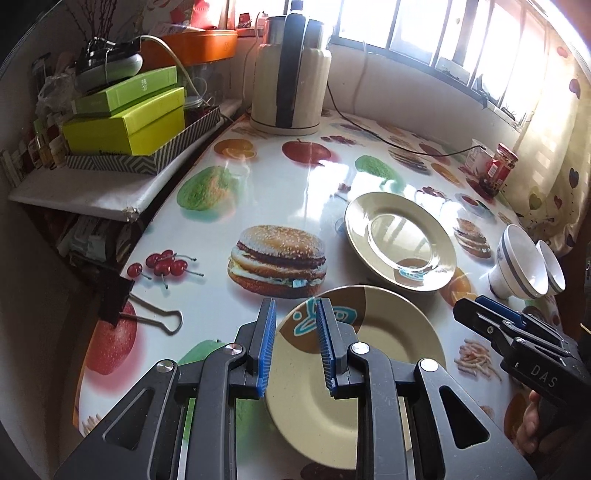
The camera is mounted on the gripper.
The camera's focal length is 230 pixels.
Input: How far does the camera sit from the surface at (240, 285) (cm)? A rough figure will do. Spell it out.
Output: twenty centimetres
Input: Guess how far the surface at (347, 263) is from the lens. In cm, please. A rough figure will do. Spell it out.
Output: twenty-three centimetres
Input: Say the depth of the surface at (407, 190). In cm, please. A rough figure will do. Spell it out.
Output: thirty-three centimetres
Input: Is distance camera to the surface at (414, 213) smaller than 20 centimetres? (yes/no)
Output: no
